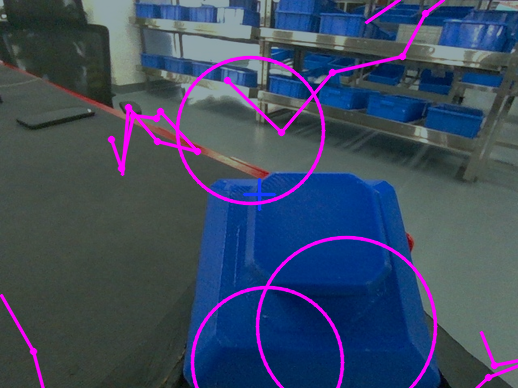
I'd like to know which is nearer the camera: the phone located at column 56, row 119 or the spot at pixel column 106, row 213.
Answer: spot at pixel column 106, row 213
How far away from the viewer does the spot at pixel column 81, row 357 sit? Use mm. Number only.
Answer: 294
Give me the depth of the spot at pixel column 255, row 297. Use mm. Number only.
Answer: 62
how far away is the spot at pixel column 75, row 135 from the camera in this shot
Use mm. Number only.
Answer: 783
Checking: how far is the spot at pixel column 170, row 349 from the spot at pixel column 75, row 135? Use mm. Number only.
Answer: 862
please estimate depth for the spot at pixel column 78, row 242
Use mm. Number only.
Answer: 435
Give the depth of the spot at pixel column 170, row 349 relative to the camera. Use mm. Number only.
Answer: 65
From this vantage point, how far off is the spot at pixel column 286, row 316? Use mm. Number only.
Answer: 61
